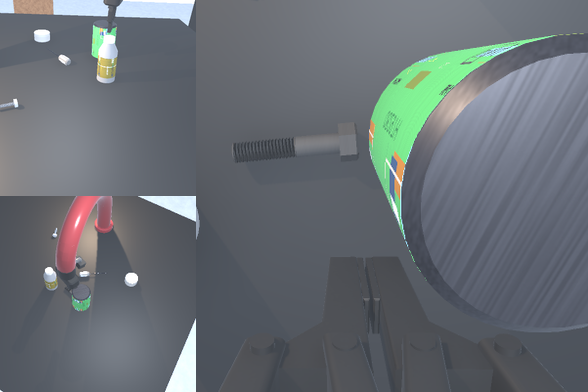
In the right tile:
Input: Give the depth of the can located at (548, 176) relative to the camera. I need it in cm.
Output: 10.7 cm
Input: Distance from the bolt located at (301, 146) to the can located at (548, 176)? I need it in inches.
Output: 4.6 in
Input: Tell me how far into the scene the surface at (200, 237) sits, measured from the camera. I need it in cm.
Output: 21.2 cm
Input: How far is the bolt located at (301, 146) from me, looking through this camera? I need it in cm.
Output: 19.4 cm
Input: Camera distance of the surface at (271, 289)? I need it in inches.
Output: 8.9 in
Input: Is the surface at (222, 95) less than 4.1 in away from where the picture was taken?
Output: no
